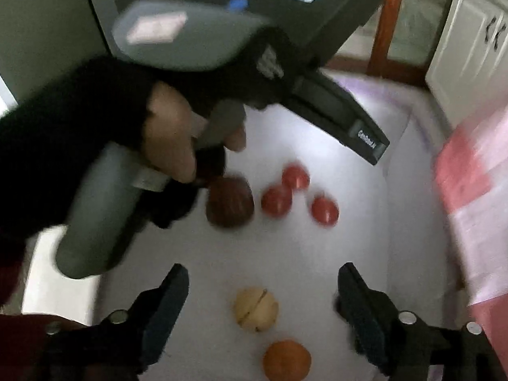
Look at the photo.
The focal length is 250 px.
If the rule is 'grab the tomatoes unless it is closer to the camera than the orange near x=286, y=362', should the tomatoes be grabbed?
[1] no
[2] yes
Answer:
2
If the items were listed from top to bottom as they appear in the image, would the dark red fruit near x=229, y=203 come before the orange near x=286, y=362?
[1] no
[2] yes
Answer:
2
